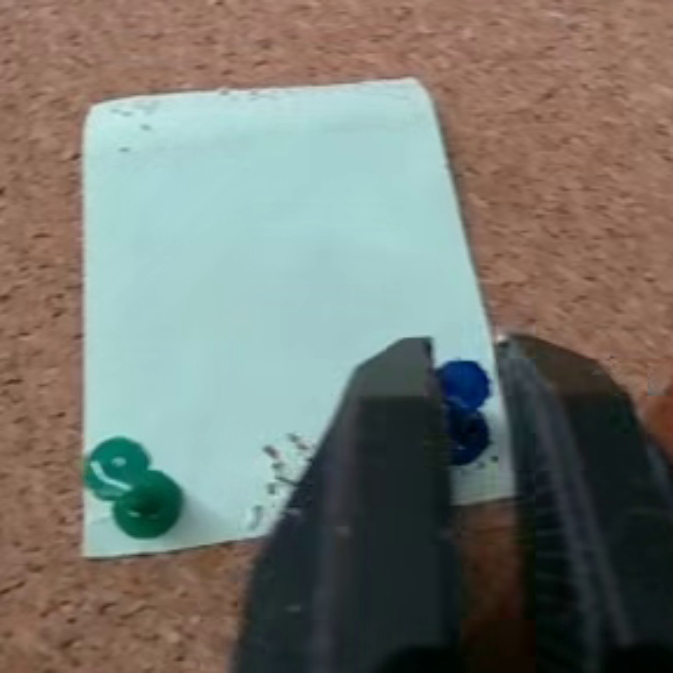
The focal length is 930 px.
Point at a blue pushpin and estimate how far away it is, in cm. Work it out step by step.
Location: (464, 406)
Edges: (460, 362), (478, 458)
Span in the image = √((478 − 460)² + (458 − 362)²) = 98 px
Real span ≈ 1.1 cm
Distance from the camera = focal length × real span ÷ span in the image = 930 × 1.1 ÷ 98 = 10.4 cm
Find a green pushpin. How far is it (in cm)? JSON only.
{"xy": [129, 487], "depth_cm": 9.5}
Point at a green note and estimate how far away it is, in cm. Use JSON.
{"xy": [266, 285], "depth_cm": 12.1}
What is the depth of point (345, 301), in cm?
12.0
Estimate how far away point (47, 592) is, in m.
0.10
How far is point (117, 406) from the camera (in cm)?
11.0
